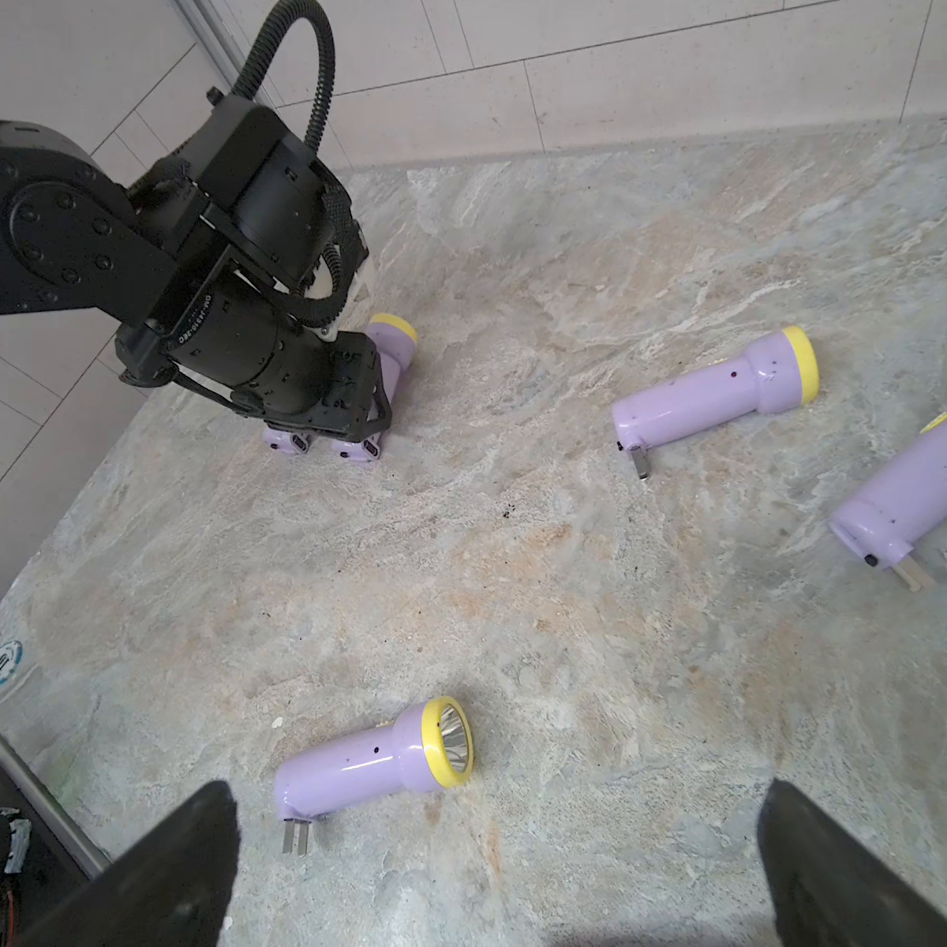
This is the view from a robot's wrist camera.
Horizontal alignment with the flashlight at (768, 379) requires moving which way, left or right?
right
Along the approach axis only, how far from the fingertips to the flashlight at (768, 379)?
~259 millimetres
